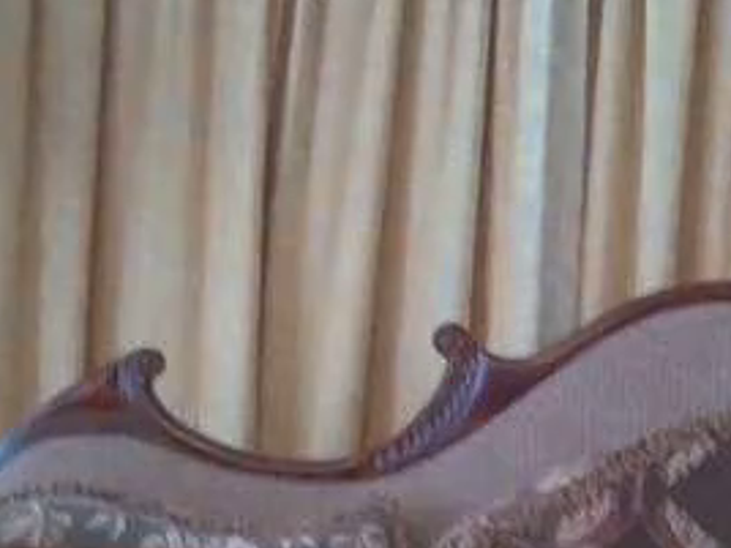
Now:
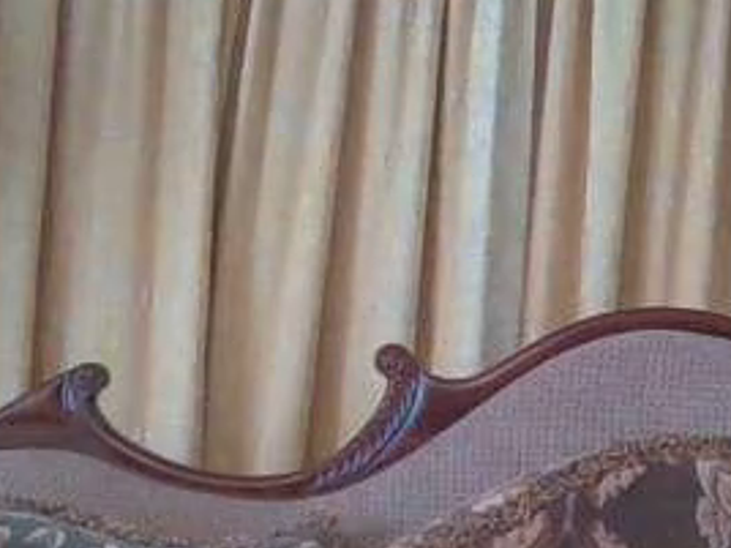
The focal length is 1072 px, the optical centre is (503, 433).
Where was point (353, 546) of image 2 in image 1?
[416, 529]
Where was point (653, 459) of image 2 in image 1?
[724, 436]
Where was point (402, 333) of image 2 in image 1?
[457, 314]
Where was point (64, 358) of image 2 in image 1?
[117, 345]
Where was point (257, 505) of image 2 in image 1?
[317, 489]
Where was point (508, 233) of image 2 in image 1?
[563, 209]
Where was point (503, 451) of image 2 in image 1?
[566, 429]
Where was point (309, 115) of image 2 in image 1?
[359, 94]
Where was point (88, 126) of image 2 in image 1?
[137, 111]
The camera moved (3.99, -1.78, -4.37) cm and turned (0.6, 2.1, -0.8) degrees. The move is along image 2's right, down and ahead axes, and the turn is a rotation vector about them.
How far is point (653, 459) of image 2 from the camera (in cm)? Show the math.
Same point in image 1: (724, 436)
Lens distortion: small
Corrected for the turn = (724, 436) rotated by (-0.6, -2.1, 0.8) degrees = (683, 450)
Parallax in x = 683 − 653 = 30 px
Pixels from centre = 683 − 503 = 180 px
Depth = (focal length × move right − pixels from centre × move ahead) ÷ parallax = (1072 × 3.99 − 180 × (-4.37)) ÷ 30 = (4277.28 − (-786.6)) ÷ 30 = 5063.88 ÷ 30 = 168.8 cm
